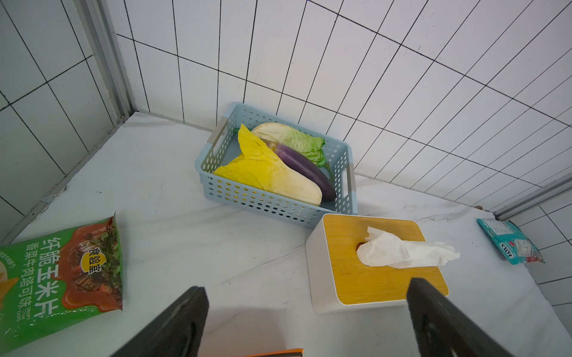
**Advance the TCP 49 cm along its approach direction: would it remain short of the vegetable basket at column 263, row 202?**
no

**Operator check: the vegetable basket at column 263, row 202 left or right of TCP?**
left

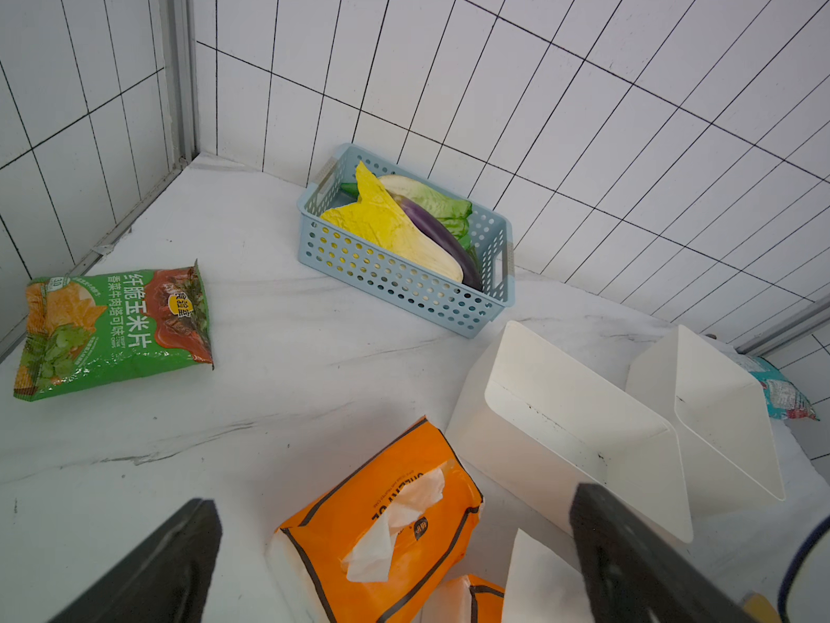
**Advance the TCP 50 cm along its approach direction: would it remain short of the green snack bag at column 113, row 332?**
no

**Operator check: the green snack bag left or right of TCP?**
left

